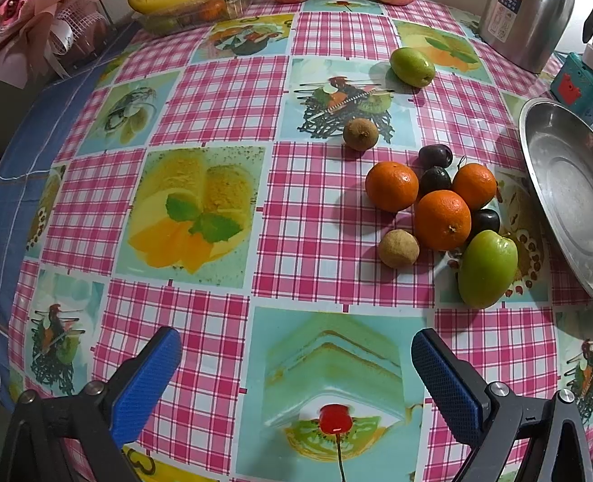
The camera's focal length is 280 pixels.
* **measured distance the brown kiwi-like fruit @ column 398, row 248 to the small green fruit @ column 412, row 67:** 17.6 cm.
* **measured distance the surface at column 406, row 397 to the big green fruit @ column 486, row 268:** 9.3 cm.
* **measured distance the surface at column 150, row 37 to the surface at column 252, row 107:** 29.4 cm.
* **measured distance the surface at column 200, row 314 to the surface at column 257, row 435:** 8.9 cm.
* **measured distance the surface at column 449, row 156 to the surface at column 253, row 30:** 28.3 cm.
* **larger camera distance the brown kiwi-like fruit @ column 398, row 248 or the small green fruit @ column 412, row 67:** The small green fruit.
